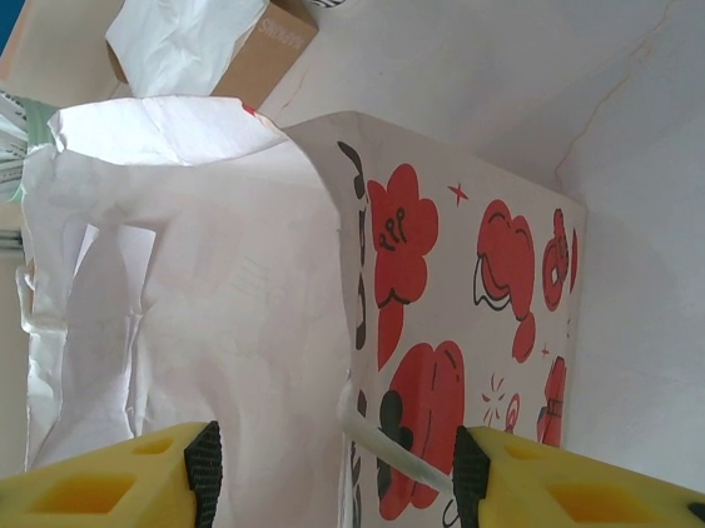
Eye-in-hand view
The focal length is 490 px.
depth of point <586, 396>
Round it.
Approx. 29 cm
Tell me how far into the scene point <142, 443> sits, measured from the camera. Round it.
Approx. 8 cm
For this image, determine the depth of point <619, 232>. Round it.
Approx. 29 cm
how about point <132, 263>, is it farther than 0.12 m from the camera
Yes
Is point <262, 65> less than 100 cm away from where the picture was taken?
Yes
